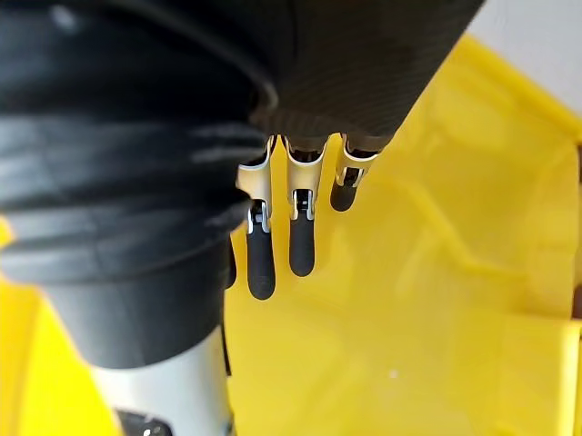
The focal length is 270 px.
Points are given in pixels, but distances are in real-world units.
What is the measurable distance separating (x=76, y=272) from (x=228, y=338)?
0.122 m

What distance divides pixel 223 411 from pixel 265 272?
0.232 ft

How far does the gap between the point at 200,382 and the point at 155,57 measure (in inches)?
2.75

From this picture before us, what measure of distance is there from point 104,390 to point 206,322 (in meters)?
0.027

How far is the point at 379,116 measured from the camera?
0.082 metres

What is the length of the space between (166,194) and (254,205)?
0.085 metres

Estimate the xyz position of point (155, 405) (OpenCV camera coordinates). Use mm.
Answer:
(-30, 42, 65)

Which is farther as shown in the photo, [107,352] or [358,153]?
[358,153]

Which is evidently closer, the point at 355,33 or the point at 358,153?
the point at 355,33

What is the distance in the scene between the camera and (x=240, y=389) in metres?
0.161

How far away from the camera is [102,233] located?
0.051 meters

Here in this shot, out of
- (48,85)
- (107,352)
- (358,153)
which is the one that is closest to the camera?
(48,85)

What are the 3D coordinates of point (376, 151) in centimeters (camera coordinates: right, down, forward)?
(4.0, -3.3, 11.7)

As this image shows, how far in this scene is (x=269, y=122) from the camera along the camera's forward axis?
0.074 m

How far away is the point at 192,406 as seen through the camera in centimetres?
6.9

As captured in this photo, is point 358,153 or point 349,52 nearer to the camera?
point 349,52

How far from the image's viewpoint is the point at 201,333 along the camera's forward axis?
0.066 meters

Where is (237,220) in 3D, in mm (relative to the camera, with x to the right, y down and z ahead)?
(-10, -2, 63)

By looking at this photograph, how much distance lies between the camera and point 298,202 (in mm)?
141

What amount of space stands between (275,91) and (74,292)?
5.8 centimetres

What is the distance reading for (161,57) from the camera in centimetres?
4.2

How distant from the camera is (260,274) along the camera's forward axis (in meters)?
0.143

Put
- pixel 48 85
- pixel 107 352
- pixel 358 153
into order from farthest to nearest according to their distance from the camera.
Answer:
pixel 358 153 → pixel 107 352 → pixel 48 85
